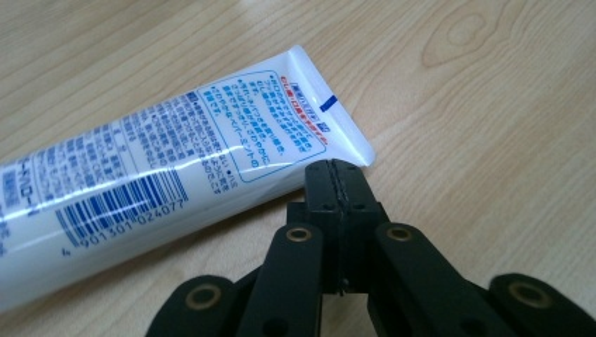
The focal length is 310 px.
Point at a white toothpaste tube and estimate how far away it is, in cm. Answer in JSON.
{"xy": [113, 193], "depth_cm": 8.9}
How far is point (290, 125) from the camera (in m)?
0.112
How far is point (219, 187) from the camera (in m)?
0.098
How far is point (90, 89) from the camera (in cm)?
13.6
